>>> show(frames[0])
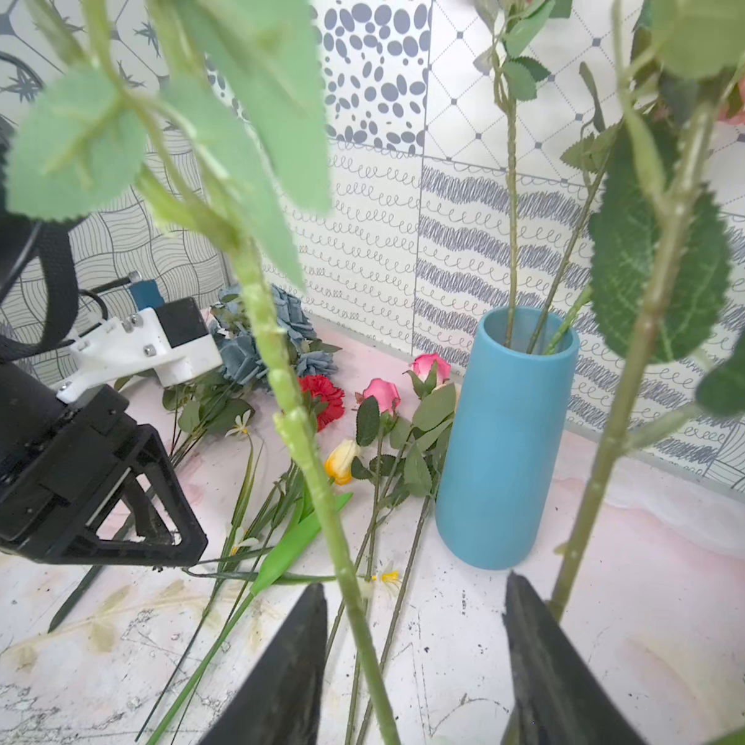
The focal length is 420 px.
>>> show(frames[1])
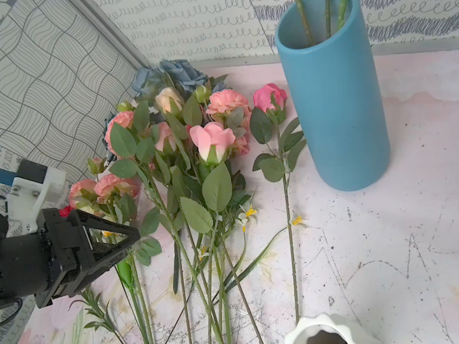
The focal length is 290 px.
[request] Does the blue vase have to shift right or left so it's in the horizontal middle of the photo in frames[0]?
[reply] left
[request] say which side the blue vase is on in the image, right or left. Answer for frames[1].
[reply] right
